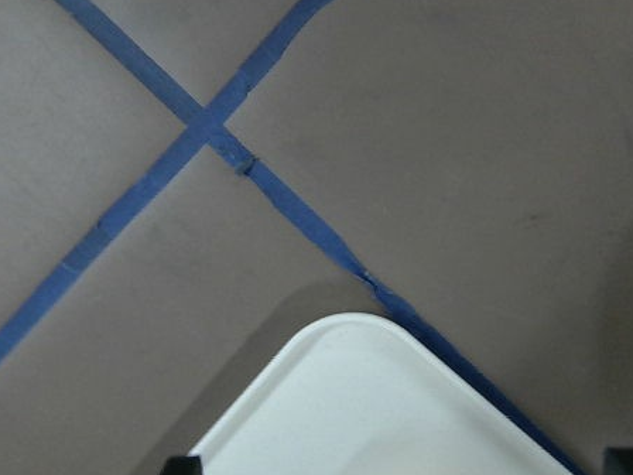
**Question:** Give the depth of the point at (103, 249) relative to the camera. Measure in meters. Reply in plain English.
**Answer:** Looking through the camera, the point at (103, 249) is about 0.281 m away.

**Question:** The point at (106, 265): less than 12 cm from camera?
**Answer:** No

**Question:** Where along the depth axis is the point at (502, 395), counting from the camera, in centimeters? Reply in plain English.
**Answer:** The point at (502, 395) appears at a camera distance of 27.5 cm.

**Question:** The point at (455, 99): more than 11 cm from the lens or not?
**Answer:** Yes

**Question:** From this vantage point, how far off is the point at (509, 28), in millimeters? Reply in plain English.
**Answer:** Measured from the camera, the point at (509, 28) is 256 mm away.

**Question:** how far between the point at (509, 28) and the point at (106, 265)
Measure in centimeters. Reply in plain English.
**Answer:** The vector from the point at (509, 28) to the point at (106, 265) has a length of 19.1 cm.

